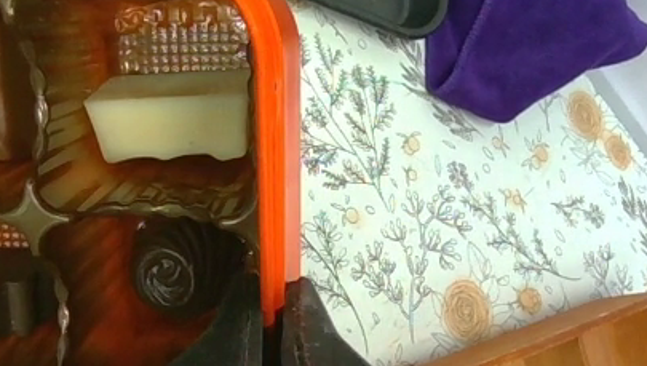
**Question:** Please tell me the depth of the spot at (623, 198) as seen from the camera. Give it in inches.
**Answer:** Approximately 21.2 inches.

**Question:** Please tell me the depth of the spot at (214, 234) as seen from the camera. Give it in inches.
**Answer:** Approximately 6.0 inches.

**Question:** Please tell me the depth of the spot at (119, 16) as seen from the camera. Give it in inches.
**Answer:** Approximately 5.7 inches.

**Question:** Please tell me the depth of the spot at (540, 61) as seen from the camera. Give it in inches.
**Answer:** Approximately 18.1 inches.

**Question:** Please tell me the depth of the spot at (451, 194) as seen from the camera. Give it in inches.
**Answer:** Approximately 17.5 inches.

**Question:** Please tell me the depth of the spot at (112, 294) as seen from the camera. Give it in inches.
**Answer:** Approximately 6.2 inches.

